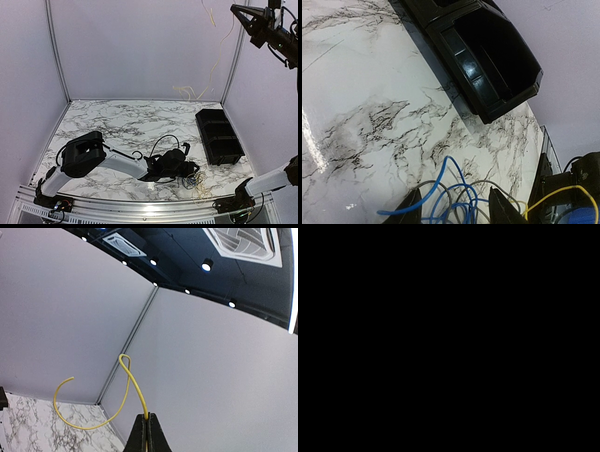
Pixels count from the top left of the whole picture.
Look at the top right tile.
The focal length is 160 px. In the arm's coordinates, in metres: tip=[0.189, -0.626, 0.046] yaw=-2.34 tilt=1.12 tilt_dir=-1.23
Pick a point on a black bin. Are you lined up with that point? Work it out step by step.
Black bin: at (488, 61)
Where the gripper would land if lowered straight down: (430, 196)
Gap right in the image ≈ 0.109 m
Gap up in the image ≈ 0.227 m
Image right, in the arm's axes = (cos(yaw), sin(yaw)) = (cos(-2.34), sin(-2.34)) = (-0.696, -0.718)
Image up, in the arm's axes = (-sin(yaw), cos(yaw)) = (0.718, -0.696)
Move = gap right × image right + gap up × image up = 0.109 × (-0.696, -0.718) + 0.227 × (0.718, -0.696) = (0.087, -0.236) m
New position = tip + move = (0.189, -0.626) + (0.087, -0.236) = (0.276, -0.862) m
Length of the move = √(0.087² + (-0.236)²) = 0.252 m
Lined up (within 0.02 m)? 0.252 ≥ 0.02, so no
